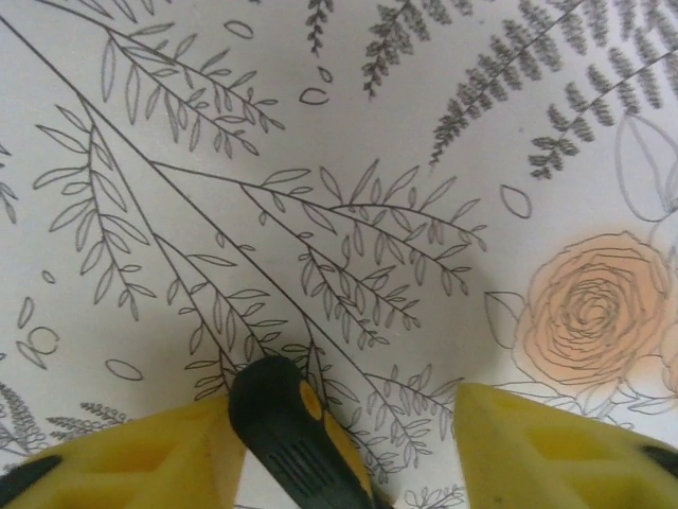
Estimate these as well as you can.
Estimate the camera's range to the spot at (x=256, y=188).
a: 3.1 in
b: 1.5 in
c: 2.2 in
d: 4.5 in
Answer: a
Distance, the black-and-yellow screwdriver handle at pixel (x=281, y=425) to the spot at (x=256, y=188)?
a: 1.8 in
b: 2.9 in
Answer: a
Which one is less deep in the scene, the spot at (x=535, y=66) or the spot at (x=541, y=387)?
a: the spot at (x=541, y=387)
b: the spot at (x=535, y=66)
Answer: b
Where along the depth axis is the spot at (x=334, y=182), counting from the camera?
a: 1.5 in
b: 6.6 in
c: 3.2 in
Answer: c
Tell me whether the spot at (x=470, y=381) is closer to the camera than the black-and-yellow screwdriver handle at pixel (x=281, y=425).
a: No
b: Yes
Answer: a
